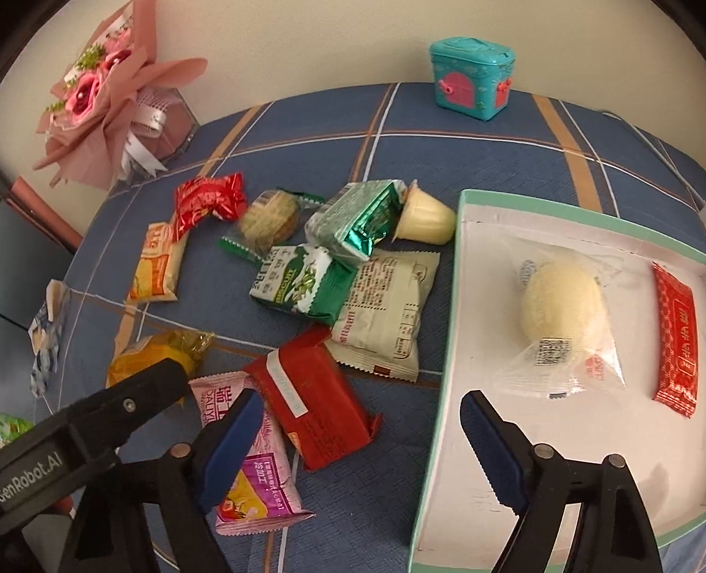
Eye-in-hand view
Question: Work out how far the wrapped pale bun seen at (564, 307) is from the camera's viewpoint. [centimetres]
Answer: 11.2 centimetres.

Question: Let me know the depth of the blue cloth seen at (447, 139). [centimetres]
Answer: 24.1 centimetres.

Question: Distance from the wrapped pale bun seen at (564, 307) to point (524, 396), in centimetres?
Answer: 5.8 centimetres.

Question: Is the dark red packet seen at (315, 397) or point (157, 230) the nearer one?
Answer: The dark red packet seen at (315, 397).

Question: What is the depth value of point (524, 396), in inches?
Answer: 5.3 inches.

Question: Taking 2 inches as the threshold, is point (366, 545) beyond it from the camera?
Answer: Yep.

